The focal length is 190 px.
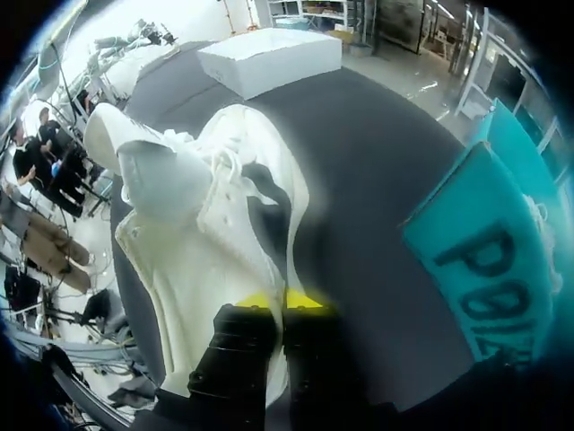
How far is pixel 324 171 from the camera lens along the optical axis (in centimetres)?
24.7

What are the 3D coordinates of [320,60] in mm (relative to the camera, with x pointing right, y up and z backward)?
(98, 387, -339)

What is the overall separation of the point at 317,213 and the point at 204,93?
0.465 meters

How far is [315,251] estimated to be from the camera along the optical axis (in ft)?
0.678

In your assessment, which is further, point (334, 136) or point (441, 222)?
point (334, 136)

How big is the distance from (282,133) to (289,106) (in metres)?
0.084

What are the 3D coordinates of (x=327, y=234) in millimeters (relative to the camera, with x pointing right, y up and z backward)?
(54, -19, -212)

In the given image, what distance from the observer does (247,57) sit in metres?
0.267

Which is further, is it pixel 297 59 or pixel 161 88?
pixel 161 88

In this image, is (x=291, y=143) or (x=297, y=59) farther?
(x=297, y=59)

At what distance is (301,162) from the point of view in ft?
0.848

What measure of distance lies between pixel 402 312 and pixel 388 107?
37.1 centimetres

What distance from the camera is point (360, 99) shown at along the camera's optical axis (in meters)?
0.312

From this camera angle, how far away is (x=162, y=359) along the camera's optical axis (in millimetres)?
168

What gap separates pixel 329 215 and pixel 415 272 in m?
0.130

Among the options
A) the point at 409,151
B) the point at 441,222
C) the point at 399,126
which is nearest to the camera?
the point at 441,222

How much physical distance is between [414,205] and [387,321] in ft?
0.500

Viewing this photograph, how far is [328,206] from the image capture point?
0.743ft

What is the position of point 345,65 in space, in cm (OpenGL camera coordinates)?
(19.3, 45.4, -40.1)

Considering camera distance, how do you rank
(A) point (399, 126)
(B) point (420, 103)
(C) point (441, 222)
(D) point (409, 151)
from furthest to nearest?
(B) point (420, 103)
(A) point (399, 126)
(D) point (409, 151)
(C) point (441, 222)

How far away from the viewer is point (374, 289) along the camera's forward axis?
0.178m

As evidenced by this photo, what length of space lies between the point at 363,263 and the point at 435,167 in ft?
0.701

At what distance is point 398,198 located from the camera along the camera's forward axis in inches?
8.50
